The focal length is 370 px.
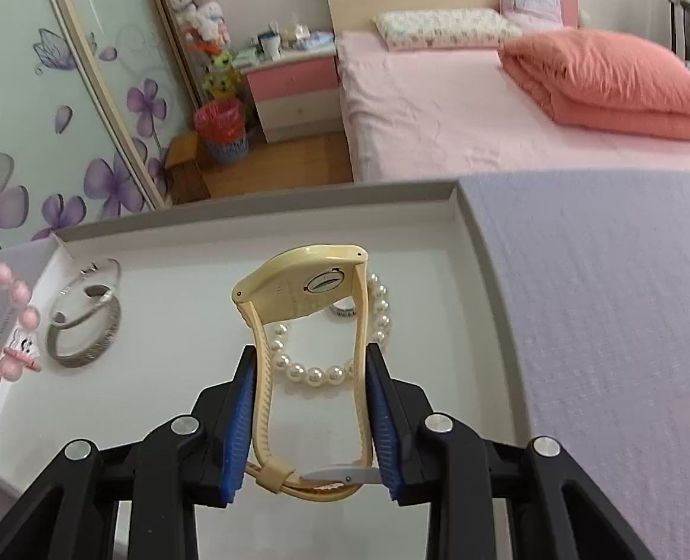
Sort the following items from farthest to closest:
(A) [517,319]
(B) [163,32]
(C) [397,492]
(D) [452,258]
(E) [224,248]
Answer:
(B) [163,32] > (E) [224,248] > (D) [452,258] > (A) [517,319] > (C) [397,492]

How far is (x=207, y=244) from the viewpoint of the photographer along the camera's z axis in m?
0.240

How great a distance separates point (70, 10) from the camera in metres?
0.739

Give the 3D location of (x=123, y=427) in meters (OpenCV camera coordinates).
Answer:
(-0.118, 0.082, 0.160)

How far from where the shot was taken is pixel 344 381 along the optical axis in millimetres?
170

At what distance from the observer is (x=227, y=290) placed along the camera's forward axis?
21.3 centimetres

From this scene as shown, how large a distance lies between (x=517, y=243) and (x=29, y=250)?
0.462 meters

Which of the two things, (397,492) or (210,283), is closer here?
(397,492)

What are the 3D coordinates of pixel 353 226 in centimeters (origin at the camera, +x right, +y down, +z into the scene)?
(0.6, -3.3, 22.8)

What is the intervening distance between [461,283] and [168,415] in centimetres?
16.9

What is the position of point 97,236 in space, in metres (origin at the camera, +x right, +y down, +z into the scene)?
(-0.201, -0.034, 0.248)

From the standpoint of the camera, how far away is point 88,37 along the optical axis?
0.898 metres

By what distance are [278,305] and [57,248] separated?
0.261 meters

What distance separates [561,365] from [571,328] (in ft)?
0.082

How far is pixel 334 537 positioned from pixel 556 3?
232.1 centimetres

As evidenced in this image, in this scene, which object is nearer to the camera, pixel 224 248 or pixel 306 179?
pixel 224 248

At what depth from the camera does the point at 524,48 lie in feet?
3.095

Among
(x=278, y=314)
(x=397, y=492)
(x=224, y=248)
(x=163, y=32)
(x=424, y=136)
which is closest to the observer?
(x=397, y=492)

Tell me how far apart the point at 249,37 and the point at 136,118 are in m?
0.836

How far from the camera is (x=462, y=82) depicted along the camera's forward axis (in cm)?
107.6

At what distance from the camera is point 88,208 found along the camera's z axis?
1.031 metres

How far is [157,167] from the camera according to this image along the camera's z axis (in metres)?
1.466

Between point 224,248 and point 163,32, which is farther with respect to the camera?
point 163,32
